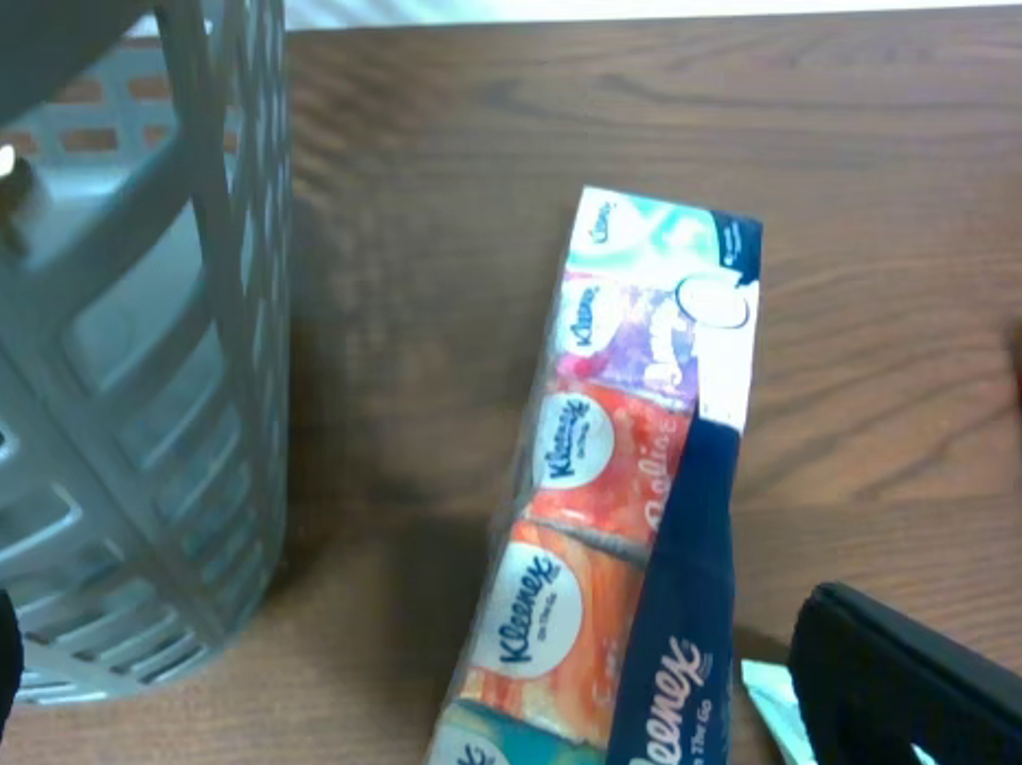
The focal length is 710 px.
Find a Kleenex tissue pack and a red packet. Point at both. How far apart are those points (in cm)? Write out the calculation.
Kleenex tissue pack: pixel (588, 689), depth ≈ 18.2 cm
Red packet: pixel (608, 441), depth ≈ 21.7 cm
Difference in the image plane ≈ 6.3 cm
Depth difference = 21.7 - 18.2 = 3.5 cm
Total distance = sqrt(difference in the image plane^2 + depth difference^2) = sqrt(6.3^2 + 3.5^2) = 7.2 cm
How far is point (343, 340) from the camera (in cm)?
31.9
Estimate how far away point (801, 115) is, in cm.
41.2
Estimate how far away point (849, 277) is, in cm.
34.1
